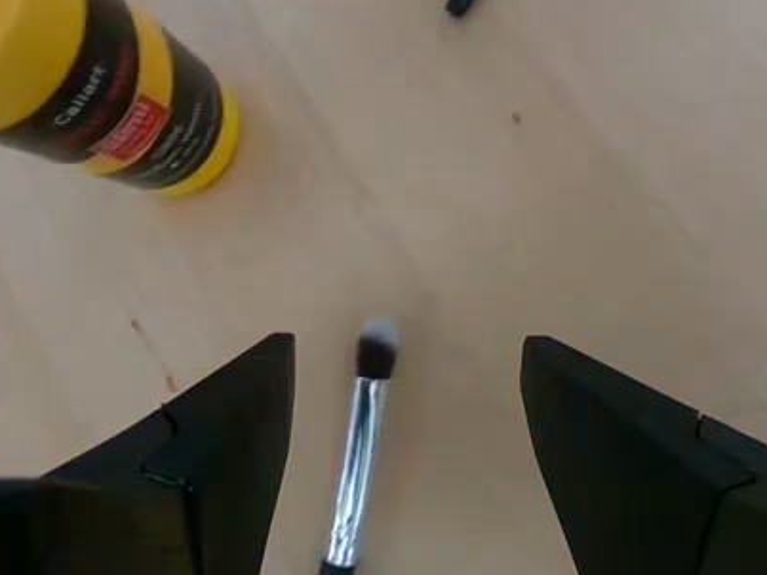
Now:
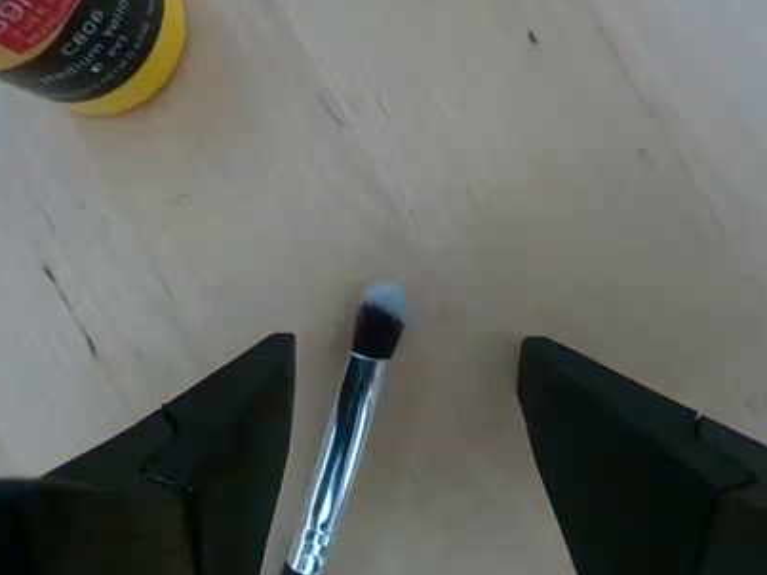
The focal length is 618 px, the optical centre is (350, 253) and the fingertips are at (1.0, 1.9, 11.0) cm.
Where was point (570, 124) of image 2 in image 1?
[549, 181]
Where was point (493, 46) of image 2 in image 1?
[483, 125]
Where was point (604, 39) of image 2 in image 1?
[573, 115]
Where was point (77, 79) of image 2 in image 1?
[161, 173]
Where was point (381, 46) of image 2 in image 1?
[391, 129]
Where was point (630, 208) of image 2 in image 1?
[602, 246]
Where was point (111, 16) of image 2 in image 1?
[187, 127]
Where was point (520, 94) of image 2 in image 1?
[507, 159]
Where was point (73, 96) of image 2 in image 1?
[157, 185]
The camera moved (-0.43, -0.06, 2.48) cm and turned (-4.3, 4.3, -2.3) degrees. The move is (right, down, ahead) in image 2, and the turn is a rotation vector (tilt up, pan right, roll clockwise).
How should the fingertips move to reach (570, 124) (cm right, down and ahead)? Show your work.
Match in image 1: (549, 181)
Lens distortion: small
Corrected for the turn = (549, 181) rotated by (4.3, -4.3, 2.3) degrees = (504, 143)
Disparity in x = 504 - 570 = -66 px
Pixels from centre = 504 - 350 = 154 px
Depth = (focal length * move right - pixels from centre * move ahead) / disparity = (618 * (-0.43) - 154 * 2.48) / (-66) = (-265.74 - 381.92) / (-66) = -647.66 / (-66) = 9.8 cm
Right of the camera = (x - centre x) * depth / focal length = (570 - 350) * 9.8 / 618 = 3.5 cm
Down from the camera = (y - centre y) * depth / focal length = (124 - 253) * 9.8 / 618 = -2.0 cm
Offset = (right, down, depth) - fingertips = (3.5, -2.0, 9.8) - (1.0, 1.9, 11.0) = (2.5, -3.9, -1.2) cm
Between the fingers? no
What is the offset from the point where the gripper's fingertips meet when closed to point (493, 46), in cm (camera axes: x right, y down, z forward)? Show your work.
Match in image 1: (483, 125)
Lens distortion: small
Corrected for the turn = (483, 125) rotated by (4.3, -4.3, 2.3) degrees = (443, 82)
Disparity in x = 443 - 493 = -50 px
Pixels from centre = 443 - 350 = 93 px
Depth = (focal length * move right - pixels from centre * move ahead) / disparity = (618 * (-0.43) - 93 * 2.48) / (-50) = (-265.74 - 230.64) / (-50) = -496.38 / (-50) = 9.9 cm
Right of the camera = (x - centre x) * depth / focal length = (493 - 350) * 9.9 / 618 = 2.3 cm
Down from the camera = (y - centre y) * depth / focal length = (46 - 253) * 9.9 / 618 = -3.3 cm
Offset = (right, down, depth) - fingertips = (2.3, -3.3, 9.9) - (1.0, 1.9, 11.0) = (1.3, -5.2, -1.1) cm
Between the fingers? no
